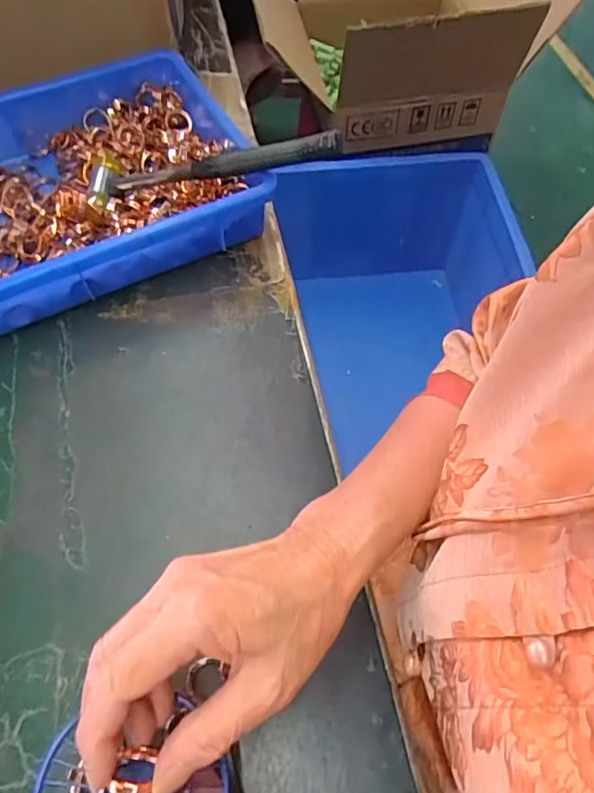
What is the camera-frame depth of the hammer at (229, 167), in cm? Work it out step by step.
Opposite edges: (87, 191), (339, 133)
Actual size parallel to the image plane ≈ 22.7 cm
Size in pixels = √((339 - 87)² + (191 - 133)²) = 259 px
Focal length ≈ 550 px
Distance = focal length × actual size / size in pixels = 550 × 22.7 / 259 = 48.2 cm
